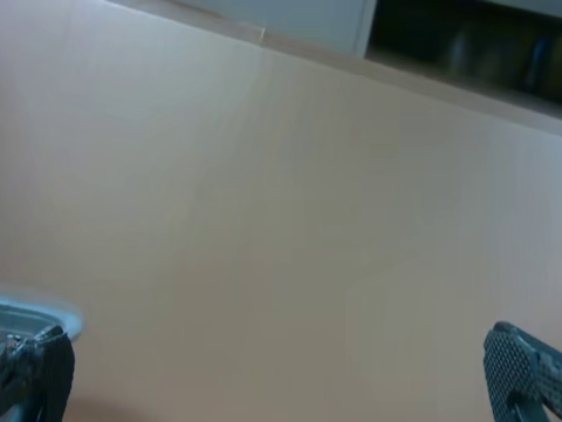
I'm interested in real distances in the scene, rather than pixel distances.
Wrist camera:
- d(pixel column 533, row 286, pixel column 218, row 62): 0.602 m.
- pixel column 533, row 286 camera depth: 0.597 m.
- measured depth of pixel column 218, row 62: 0.556 m.
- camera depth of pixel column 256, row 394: 0.585 m.
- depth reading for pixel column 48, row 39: 0.542 m.
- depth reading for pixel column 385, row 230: 0.581 m.
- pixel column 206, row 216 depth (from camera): 0.568 m.
